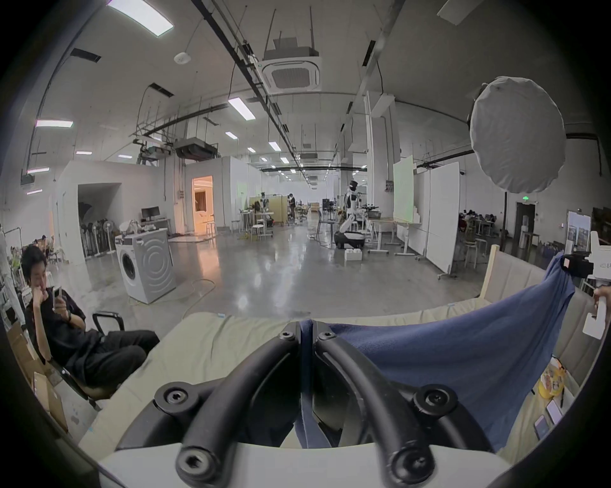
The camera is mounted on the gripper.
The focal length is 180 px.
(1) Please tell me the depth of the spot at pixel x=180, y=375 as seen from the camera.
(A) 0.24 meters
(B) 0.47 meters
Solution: B
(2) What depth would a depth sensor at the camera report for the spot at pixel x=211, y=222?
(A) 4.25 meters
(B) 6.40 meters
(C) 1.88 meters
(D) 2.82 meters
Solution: B
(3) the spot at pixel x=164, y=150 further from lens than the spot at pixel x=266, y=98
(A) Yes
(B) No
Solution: A
